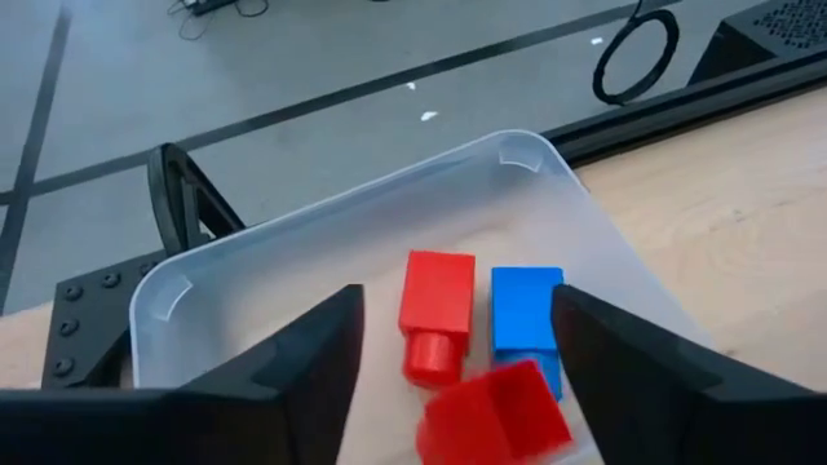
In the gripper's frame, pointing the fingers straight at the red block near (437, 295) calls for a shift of 1 mm to the left and 31 mm down.
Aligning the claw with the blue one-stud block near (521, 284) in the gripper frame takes 35 mm to the right and 27 mm down.
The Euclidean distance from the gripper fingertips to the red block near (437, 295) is 75 mm.
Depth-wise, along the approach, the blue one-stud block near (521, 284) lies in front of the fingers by 68 mm.
